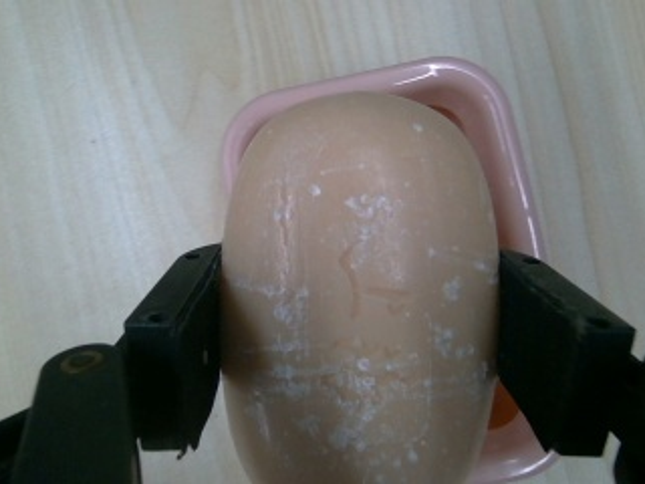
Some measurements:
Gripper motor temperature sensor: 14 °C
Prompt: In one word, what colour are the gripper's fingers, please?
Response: Black

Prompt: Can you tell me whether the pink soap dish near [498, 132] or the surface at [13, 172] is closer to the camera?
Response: the pink soap dish near [498, 132]

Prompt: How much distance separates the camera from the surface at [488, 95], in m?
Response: 0.126 m

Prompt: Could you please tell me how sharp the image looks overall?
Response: Slightly soft and grainy.

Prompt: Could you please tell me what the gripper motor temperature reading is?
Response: The gripper motor temperature reading is 14 °C.

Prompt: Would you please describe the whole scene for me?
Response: A black two-fingered gripper is holding a rounded, tan object with whitish scuffs and marks on its surface. Beneath it is a pink container with rounded corners, resting on a pale surface with a wood-grain pattern.

